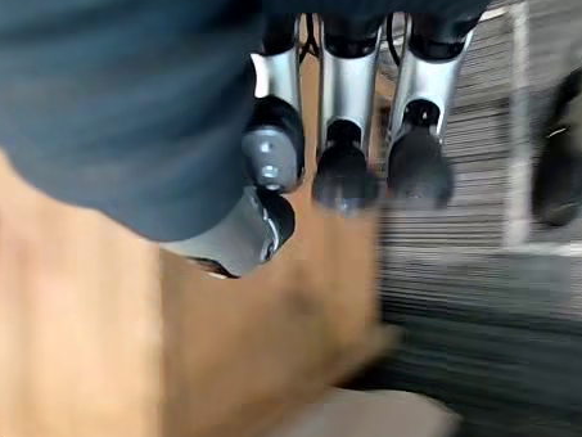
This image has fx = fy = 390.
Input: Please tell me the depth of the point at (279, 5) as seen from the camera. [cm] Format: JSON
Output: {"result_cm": 6.2}
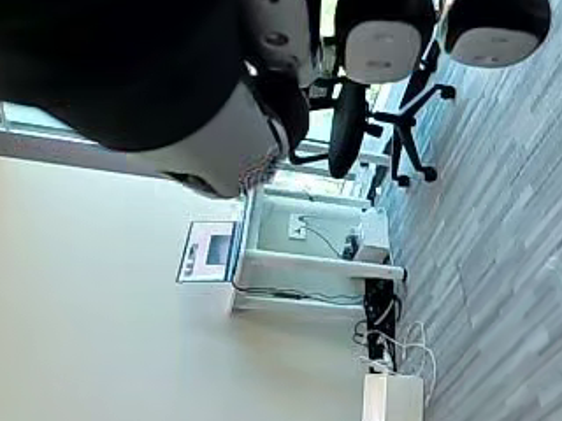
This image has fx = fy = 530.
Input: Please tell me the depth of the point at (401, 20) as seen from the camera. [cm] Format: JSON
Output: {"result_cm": 12.6}
